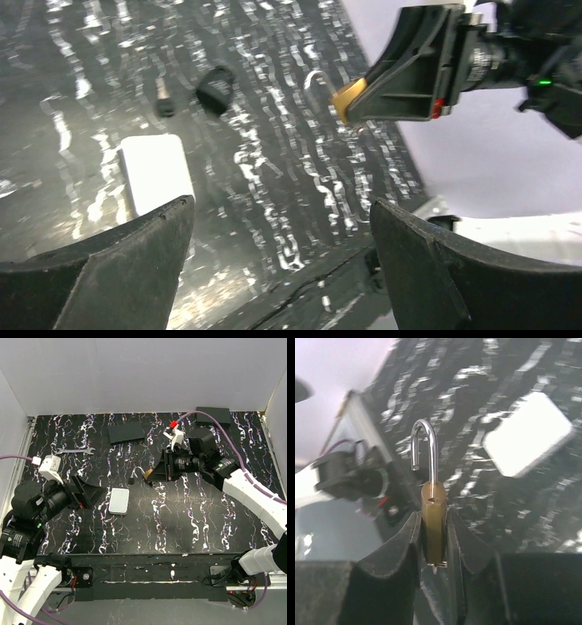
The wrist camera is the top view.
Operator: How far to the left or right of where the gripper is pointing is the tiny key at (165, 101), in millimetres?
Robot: 175mm left
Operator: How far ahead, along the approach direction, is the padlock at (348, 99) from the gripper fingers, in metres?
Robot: roughly 0.143m
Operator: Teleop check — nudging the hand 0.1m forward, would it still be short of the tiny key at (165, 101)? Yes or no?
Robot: yes
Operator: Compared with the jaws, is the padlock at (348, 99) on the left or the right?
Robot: right
